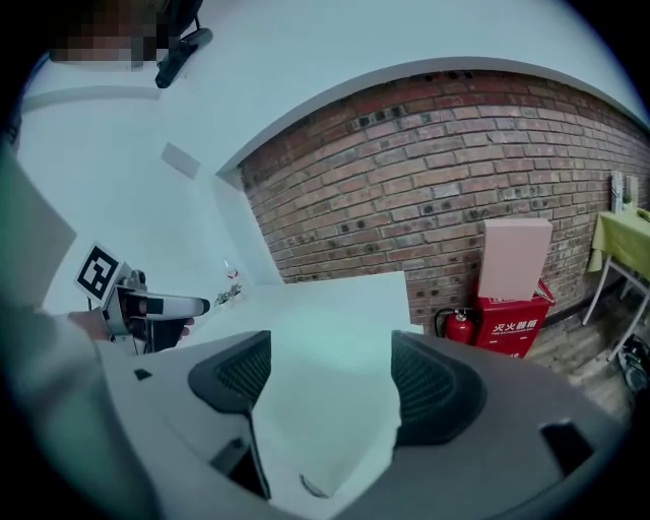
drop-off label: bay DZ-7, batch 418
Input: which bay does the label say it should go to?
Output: it should go to bay DZ-7.
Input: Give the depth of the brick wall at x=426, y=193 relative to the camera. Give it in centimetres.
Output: 52.4cm or so.
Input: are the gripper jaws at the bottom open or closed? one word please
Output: open
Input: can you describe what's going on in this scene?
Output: it's a wide fisheye view of a room with pale walls and a big stretch of exposed brick. dark gripper jaws sit at the bottom, and a hand on the left is holding another device with a black and white square marker on it. over on the right there's a red box with white writing, a red extinguisher and a table with a green cloth.
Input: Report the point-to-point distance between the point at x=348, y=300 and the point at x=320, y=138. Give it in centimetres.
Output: About 66.9cm apart.
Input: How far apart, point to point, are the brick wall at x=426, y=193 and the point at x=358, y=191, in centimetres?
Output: I get 28.0cm.
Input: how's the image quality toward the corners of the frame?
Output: the corners fade to black and things near the edges look warped, like a fisheye lens.
